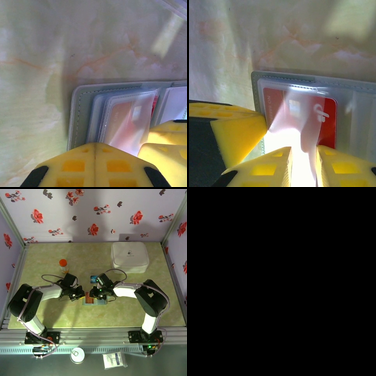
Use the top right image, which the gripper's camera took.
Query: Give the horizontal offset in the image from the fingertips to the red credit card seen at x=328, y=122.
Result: right 13 millimeters
